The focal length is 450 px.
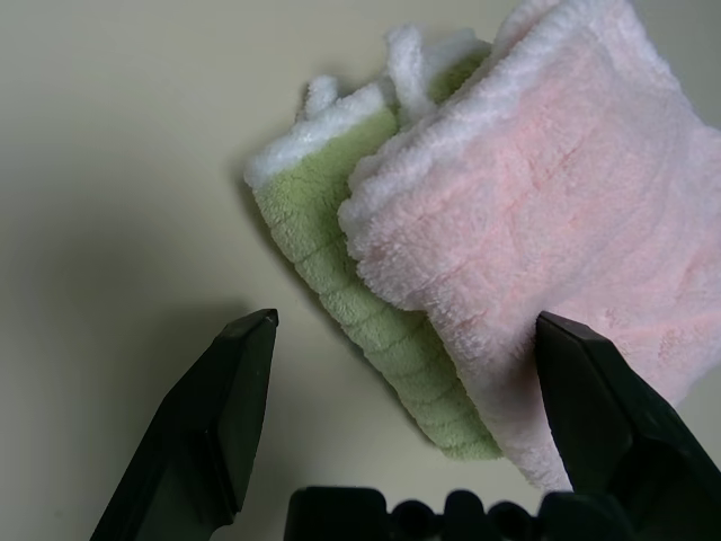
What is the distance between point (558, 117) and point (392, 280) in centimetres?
6.7

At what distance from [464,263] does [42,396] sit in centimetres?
11.7

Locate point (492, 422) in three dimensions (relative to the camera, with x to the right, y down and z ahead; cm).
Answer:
(3.7, 4.1, 12.7)

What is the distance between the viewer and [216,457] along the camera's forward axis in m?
0.08

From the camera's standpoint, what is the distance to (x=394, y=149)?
0.11 metres

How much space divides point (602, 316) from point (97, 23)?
19.1cm

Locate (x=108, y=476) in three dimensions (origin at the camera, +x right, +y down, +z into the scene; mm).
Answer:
(-71, 55, 124)

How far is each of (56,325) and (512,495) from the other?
0.654 ft

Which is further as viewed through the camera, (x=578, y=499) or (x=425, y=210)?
(x=425, y=210)

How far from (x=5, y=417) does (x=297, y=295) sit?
0.09m

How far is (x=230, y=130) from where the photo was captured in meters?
0.16

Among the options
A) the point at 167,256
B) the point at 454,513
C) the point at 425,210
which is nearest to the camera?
the point at 454,513

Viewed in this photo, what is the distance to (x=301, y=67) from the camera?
17.9cm

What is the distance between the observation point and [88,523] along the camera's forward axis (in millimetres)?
119

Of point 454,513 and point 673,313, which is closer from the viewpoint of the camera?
point 454,513

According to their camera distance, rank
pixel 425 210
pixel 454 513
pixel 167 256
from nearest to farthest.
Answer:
1. pixel 454 513
2. pixel 425 210
3. pixel 167 256

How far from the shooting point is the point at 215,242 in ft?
0.50

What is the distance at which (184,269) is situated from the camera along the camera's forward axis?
5.75 inches

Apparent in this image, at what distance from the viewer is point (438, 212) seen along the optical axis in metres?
0.11

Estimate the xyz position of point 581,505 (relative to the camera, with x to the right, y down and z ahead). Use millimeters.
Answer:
(31, 32, 63)

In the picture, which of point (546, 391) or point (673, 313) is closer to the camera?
point (546, 391)

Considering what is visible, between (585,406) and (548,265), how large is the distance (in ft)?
0.15

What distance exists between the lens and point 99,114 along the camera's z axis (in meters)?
0.14
